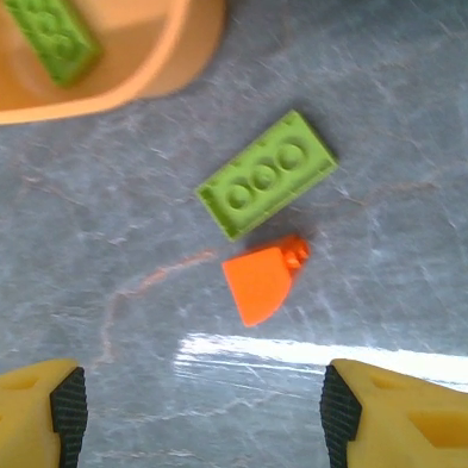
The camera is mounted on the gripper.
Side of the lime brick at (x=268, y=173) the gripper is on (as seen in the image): left
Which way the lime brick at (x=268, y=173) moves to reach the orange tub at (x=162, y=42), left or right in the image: left.
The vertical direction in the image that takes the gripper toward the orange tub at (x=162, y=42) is up.
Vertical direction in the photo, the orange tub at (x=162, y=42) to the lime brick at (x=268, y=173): down.
